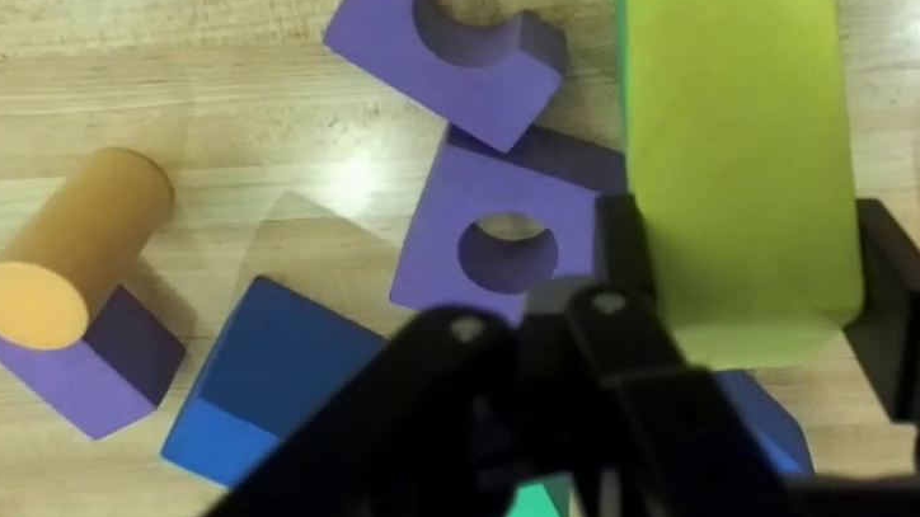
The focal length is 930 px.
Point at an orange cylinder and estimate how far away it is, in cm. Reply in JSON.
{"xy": [41, 292], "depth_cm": 31.3}
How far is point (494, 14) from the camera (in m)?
0.346
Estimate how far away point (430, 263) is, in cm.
35.5
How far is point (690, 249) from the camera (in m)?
0.158
